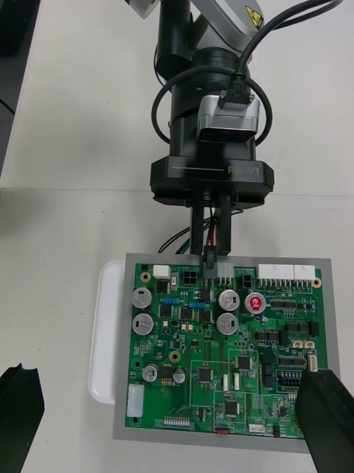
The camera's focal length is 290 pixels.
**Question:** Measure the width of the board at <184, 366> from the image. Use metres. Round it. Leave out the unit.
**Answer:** 0.17

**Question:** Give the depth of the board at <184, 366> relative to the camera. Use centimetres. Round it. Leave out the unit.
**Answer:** 25

